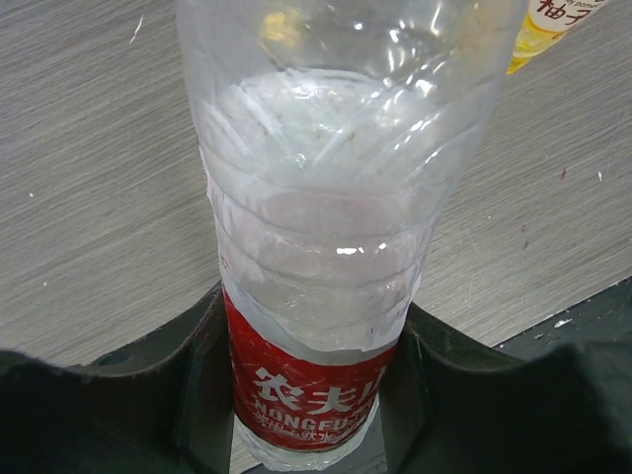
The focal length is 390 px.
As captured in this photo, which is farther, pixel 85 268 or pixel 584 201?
pixel 584 201

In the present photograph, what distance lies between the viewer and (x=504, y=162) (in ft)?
1.118

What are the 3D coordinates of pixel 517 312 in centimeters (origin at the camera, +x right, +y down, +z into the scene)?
(18.1, 6.6, 34.6)

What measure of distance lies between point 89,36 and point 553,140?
405 mm

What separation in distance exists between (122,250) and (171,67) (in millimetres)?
155

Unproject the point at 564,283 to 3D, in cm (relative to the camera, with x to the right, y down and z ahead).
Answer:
(22.5, 4.1, 34.9)

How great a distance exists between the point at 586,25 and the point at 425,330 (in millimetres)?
394

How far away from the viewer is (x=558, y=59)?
342 millimetres

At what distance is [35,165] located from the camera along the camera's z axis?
0.310 meters

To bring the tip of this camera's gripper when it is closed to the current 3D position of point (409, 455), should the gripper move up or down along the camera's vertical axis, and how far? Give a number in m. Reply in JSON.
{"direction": "down", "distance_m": 0.031}

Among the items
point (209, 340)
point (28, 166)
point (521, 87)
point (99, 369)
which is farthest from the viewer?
point (521, 87)

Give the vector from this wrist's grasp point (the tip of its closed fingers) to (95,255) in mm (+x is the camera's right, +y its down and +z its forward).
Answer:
(-178, -5, 166)

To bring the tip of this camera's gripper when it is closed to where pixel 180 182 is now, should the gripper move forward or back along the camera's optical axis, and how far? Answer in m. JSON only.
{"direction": "forward", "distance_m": 0.170}

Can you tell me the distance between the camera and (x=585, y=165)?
0.347 metres

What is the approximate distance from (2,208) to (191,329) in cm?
31.4

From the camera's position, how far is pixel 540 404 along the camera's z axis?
0.139ft

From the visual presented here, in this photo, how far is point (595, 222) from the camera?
1.147 feet

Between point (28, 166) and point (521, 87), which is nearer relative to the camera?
point (28, 166)

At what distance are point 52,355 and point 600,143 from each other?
0.510 meters

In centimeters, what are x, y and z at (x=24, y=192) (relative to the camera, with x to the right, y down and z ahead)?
(-23.7, -3.8, 31.0)

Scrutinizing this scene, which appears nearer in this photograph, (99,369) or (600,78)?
(99,369)

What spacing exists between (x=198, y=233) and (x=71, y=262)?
0.347ft

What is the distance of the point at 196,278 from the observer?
322mm

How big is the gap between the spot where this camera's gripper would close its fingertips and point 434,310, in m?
0.223

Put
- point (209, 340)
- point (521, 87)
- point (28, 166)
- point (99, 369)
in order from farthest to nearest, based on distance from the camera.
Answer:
1. point (521, 87)
2. point (28, 166)
3. point (209, 340)
4. point (99, 369)

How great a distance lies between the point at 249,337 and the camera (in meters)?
0.093

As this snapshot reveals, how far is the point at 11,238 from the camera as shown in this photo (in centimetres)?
31.0
